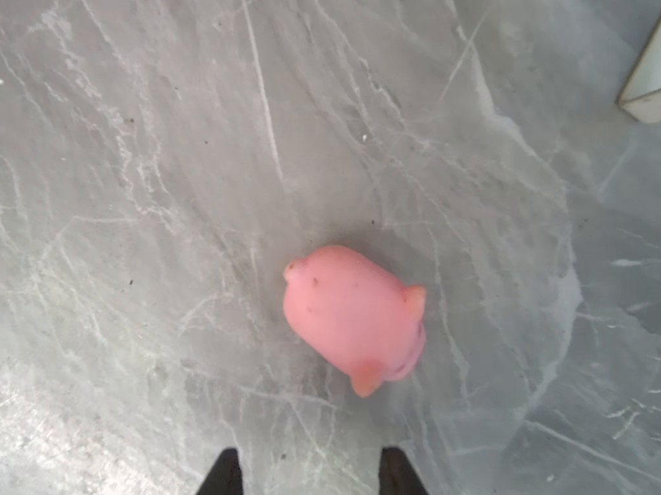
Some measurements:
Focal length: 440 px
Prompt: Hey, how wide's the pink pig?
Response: Around 2.9cm

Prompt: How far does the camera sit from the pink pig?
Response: Around 12.0cm

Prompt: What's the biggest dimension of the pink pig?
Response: Around 4.3cm

